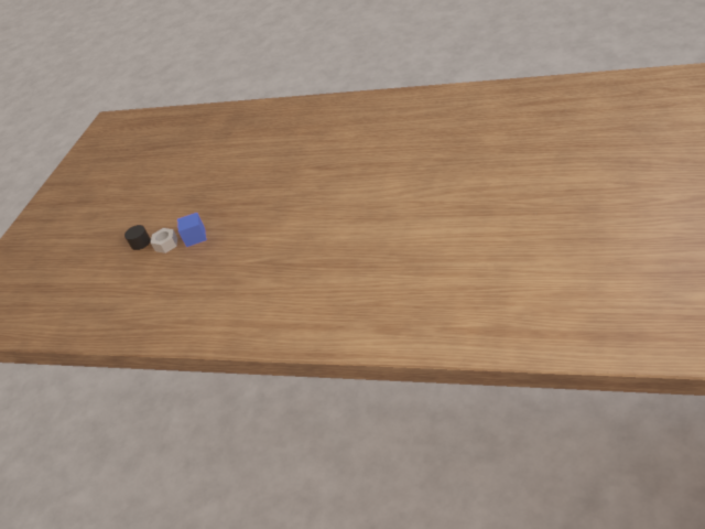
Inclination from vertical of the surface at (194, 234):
0 degrees
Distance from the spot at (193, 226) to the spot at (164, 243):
5 cm
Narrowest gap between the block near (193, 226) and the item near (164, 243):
1 cm
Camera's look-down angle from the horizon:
42 degrees
